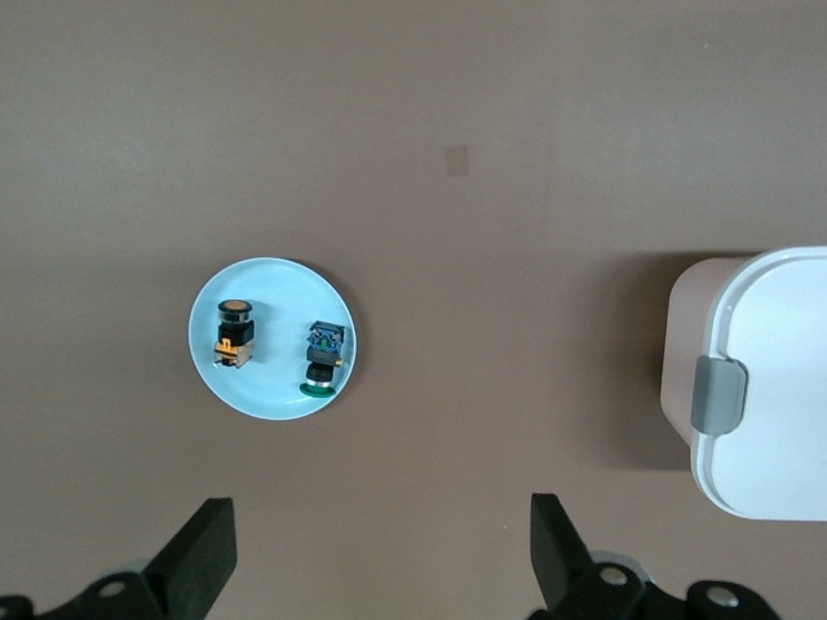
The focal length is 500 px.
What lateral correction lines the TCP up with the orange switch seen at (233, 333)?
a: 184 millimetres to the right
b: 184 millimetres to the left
b
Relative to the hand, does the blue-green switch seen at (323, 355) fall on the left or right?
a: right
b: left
b
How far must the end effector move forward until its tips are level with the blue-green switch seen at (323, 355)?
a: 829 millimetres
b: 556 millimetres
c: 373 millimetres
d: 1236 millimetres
c
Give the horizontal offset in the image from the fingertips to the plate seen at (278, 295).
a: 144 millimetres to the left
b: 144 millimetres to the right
a
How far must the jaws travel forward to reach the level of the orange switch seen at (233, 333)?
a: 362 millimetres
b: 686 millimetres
a
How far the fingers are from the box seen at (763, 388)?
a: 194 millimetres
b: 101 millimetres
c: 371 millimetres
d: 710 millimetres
c
